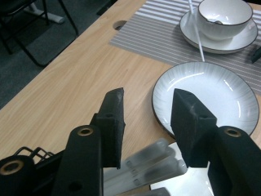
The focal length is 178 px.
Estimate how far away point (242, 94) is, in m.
0.325
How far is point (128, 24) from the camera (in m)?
0.512
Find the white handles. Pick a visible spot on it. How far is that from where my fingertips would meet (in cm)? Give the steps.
Where the fingertips would meet: at (147, 110), depth ≈ 11.4 cm
White handles: at (151, 161), depth ≈ 11.1 cm
Forward = object depth − fingertip depth = 11.1 − 11.4 = -0.3 cm
Right of the fingertips ≈ 0.2 cm
Down from the fingertips ≈ 3.2 cm
Straight-line distance = √(forward² + right² + down²) = √((-0.3)² + 0.2² + 3.2²) = 3.2 cm
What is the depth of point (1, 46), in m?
1.497
